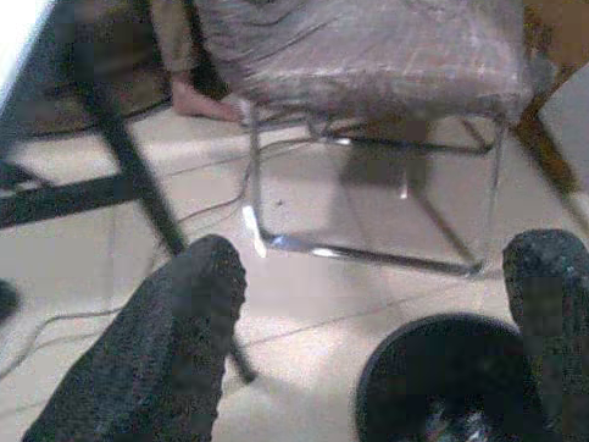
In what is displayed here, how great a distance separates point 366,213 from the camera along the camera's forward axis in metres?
1.061

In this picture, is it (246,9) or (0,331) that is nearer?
(246,9)

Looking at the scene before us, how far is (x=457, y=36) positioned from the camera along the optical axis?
2.385 feet

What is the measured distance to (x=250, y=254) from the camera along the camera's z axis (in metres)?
1.037

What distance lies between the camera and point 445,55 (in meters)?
0.694

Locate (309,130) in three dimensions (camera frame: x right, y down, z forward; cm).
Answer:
(3.8, -23.2, 127.3)

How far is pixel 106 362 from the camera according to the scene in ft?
0.220

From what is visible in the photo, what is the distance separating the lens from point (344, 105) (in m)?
0.727

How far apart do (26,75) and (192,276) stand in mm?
205

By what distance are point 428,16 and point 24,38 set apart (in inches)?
26.97

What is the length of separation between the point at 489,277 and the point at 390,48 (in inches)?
18.16

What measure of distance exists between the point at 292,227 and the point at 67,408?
3.299 feet

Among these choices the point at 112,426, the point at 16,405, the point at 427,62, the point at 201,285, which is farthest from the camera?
the point at 16,405

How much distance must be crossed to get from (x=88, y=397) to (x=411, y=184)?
1075mm

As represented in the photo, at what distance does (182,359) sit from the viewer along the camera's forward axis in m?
0.072

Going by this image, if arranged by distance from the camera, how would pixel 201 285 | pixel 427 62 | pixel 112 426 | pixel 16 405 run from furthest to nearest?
pixel 16 405, pixel 427 62, pixel 201 285, pixel 112 426

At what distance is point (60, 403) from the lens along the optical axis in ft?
0.208

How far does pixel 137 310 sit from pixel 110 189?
475mm

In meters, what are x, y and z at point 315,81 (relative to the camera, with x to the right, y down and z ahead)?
(0.030, -0.204, 0.725)

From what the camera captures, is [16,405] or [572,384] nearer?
[572,384]

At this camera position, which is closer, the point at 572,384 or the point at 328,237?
the point at 572,384

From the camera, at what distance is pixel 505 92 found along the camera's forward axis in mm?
640

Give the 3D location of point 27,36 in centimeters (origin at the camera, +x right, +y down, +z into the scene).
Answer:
(-12.7, -8.8, 24.5)
